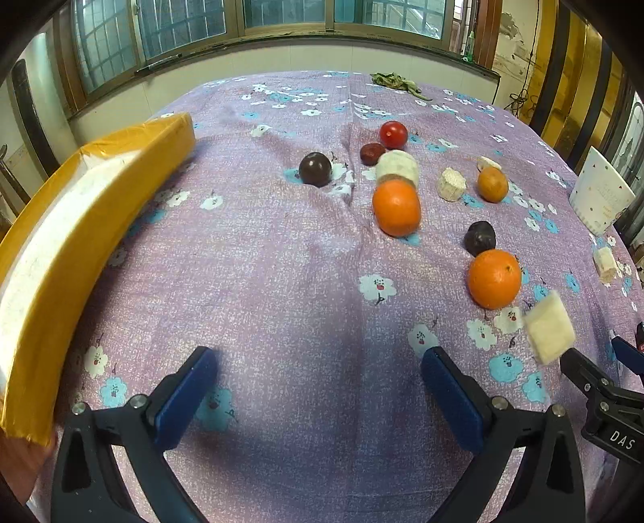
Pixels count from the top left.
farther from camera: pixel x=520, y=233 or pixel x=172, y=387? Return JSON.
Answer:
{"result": "pixel x=520, y=233"}
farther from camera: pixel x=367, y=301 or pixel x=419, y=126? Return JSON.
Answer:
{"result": "pixel x=419, y=126"}
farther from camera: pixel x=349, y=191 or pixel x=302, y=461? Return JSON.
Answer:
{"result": "pixel x=349, y=191"}
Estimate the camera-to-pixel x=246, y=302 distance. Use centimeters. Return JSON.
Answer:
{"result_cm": 12.7}
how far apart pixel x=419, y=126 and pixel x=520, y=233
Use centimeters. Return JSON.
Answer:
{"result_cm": 19.1}
